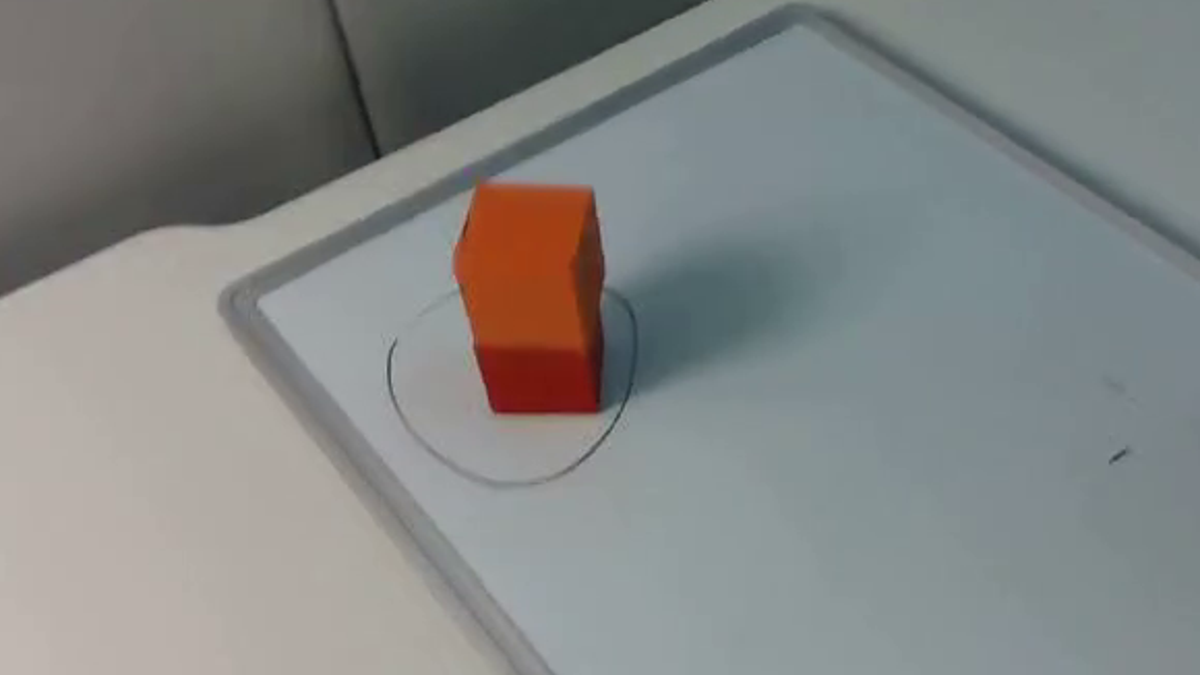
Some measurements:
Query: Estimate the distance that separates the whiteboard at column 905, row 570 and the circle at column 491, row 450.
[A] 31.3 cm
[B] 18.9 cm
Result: [B]
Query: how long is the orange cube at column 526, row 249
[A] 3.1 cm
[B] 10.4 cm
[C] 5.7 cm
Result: [B]
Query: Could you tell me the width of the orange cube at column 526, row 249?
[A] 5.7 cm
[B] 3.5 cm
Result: [A]
